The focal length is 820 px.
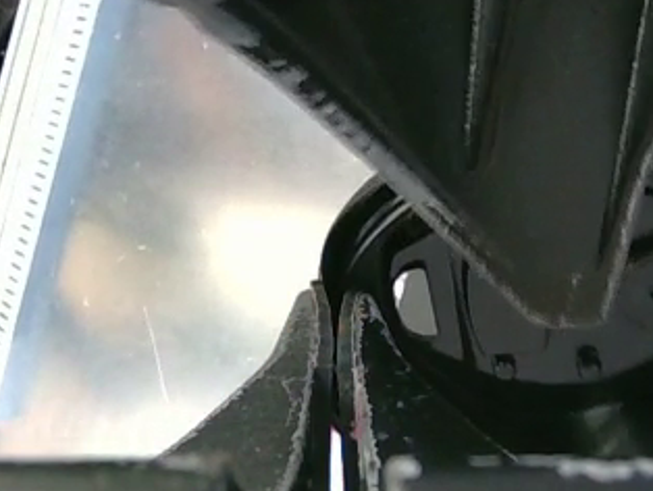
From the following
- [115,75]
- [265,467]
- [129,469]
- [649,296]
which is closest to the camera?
[129,469]

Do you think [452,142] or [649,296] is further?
[649,296]

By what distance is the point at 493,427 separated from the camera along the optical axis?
15.9 cm

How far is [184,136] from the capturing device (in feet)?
1.825

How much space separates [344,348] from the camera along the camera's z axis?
129 millimetres

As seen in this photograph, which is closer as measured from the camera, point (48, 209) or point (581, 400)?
point (581, 400)

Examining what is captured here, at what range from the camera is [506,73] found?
0.341ft

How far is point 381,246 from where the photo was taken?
5.77 inches

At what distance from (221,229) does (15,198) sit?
0.250 meters

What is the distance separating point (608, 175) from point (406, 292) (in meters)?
0.053

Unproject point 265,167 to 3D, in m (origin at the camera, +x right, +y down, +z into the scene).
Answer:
(-0.037, -0.048, 0.503)

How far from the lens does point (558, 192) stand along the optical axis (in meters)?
0.115

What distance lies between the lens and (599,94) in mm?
106

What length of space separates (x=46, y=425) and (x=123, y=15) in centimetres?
31.5

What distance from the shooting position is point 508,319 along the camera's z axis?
0.155m

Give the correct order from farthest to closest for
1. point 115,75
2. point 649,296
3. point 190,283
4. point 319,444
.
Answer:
point 115,75 → point 190,283 → point 649,296 → point 319,444

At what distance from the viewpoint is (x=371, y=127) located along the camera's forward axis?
0.345ft

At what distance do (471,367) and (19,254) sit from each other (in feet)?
1.901

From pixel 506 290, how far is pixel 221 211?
1.354ft

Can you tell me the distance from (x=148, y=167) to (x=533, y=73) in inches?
19.62

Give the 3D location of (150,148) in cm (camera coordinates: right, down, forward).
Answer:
(-12.4, -6.9, 57.8)

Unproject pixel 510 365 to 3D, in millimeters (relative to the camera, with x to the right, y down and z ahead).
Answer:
(36, 23, 159)
